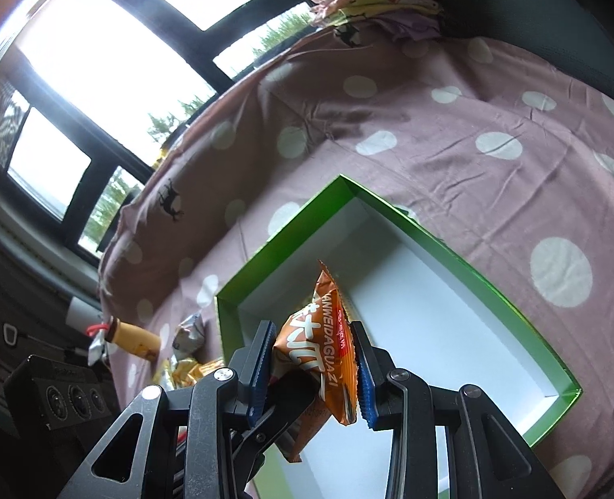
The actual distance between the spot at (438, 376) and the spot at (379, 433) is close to 6.5 centimetres.
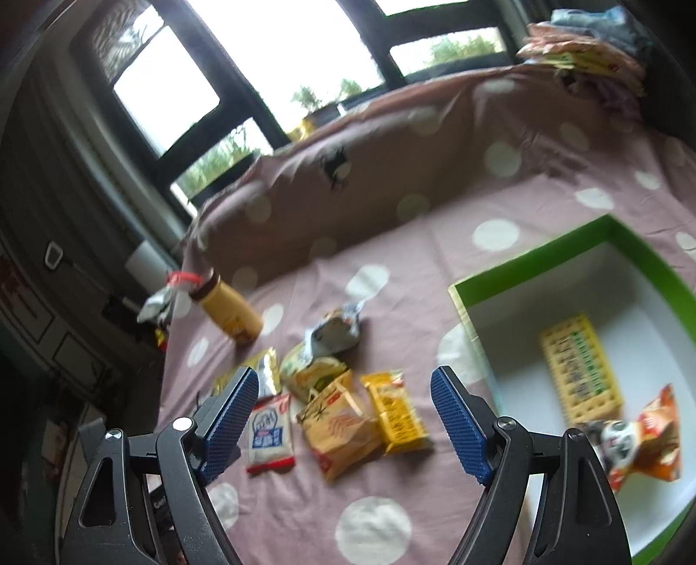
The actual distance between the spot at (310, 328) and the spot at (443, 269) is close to 20.1 centimetres.
